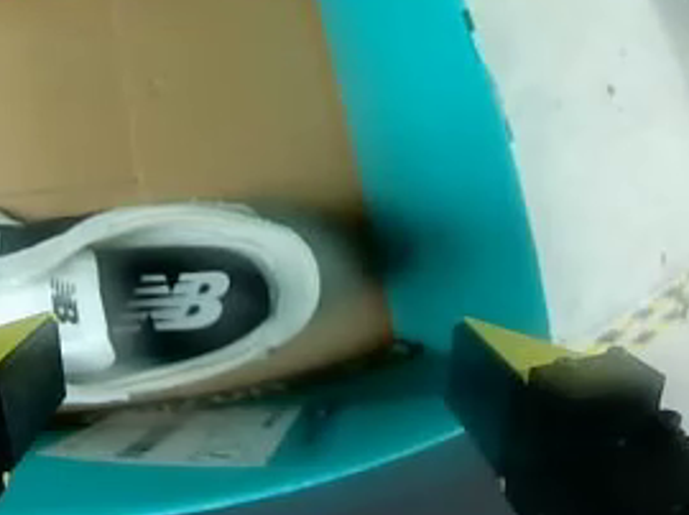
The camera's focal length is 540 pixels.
**Question:** How far from the camera would you say the surface at <486, 246> is? Round it.
**Answer:** 24cm.

**Question:** Tell me the distance between the surface at <516, 179> and the surface at <24, 429>. Round it.
**Answer:** 19cm.

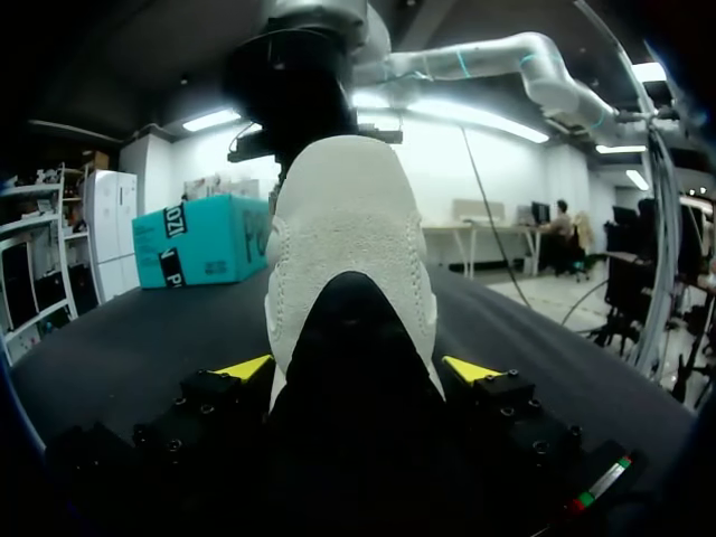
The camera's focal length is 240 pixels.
**Question:** How far from the camera would you say the surface at <476, 248> is? Round it.
**Answer:** 331cm.

**Question:** Tell me the distance between the surface at <459, 185> and the surface at <558, 317>. Round it.
**Answer:** 232cm.

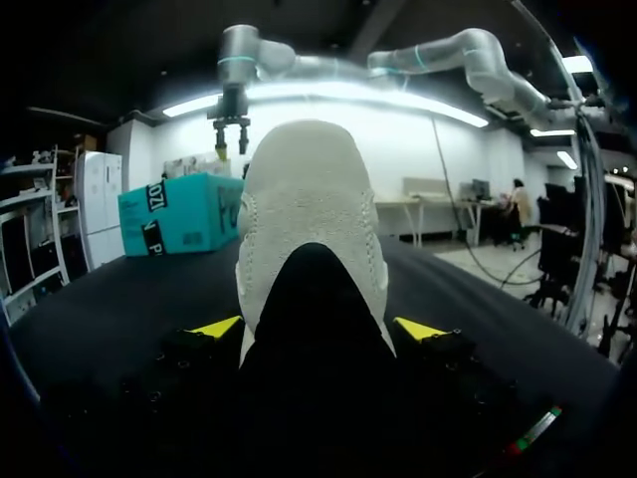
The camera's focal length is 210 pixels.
**Question:** How far from the camera would you say the surface at <351, 126> is? Round it.
**Answer:** 292cm.

**Question:** Tell me the distance between the surface at <381, 196> and the surface at <351, 126>. Round it.
**Answer:** 121cm.

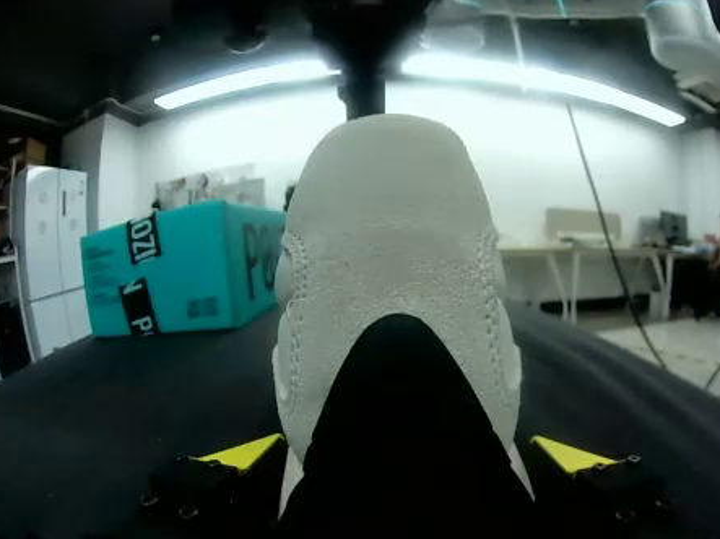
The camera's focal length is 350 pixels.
**Question:** How far from the camera would you say the surface at <377, 328> is? Round it.
**Answer:** 8cm.

**Question:** Tell me the distance between the surface at <377, 328> and the surface at <629, 244>. Round it.
**Answer:** 417cm.

